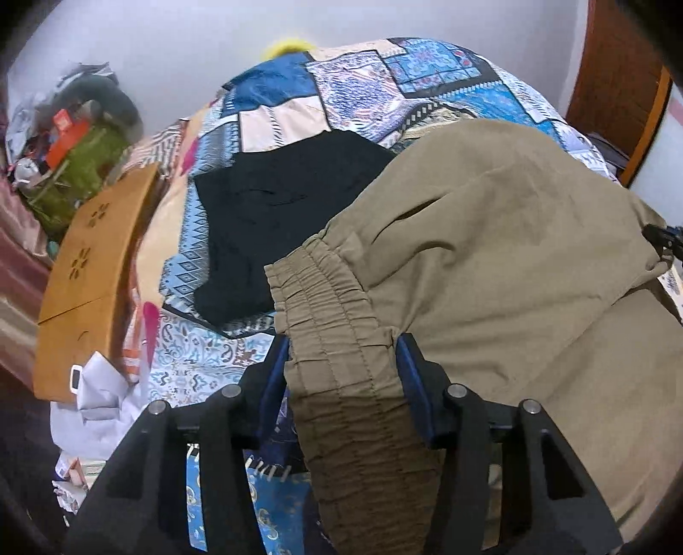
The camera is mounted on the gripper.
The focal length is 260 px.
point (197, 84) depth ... 907 mm.
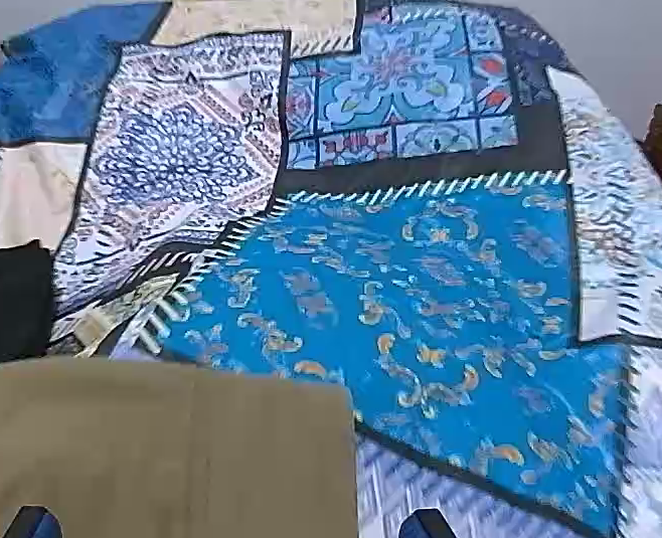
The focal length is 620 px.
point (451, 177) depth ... 465 mm.
